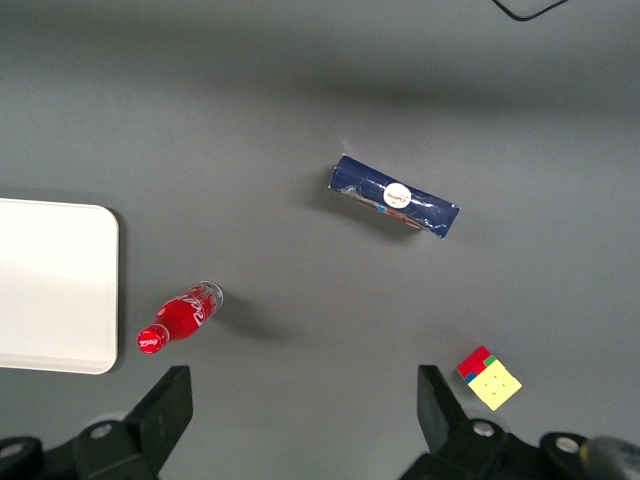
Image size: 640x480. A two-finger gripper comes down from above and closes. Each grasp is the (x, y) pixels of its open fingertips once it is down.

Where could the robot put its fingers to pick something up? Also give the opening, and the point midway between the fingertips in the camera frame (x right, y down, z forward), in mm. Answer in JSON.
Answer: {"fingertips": [[151, 312], [179, 344]], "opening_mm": 50, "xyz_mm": [-185, 103, 446]}

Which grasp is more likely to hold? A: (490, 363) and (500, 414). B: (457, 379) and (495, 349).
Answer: B

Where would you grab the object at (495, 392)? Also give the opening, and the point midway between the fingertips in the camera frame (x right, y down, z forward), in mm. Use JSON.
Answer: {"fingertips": [[466, 392], [505, 359]], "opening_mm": 77, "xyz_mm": [246, 207, 584]}

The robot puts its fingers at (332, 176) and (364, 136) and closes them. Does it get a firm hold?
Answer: No

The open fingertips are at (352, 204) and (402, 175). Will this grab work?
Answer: Yes

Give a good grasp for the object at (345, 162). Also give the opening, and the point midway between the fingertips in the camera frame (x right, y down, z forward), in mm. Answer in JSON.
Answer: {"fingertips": [[382, 216], [401, 174]], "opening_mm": 57, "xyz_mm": [85, -57, 489]}

